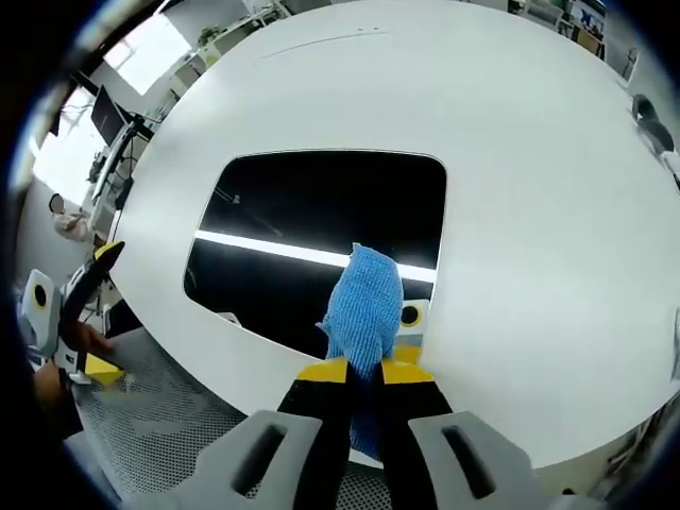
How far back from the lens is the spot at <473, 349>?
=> Approximately 118 mm.
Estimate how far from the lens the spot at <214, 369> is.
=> Approximately 157 mm.
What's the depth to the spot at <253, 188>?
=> Approximately 187 mm.
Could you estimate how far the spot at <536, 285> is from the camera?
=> Approximately 116 mm.
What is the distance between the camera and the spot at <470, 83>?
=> Approximately 173 mm.
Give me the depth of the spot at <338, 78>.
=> Approximately 220 mm.
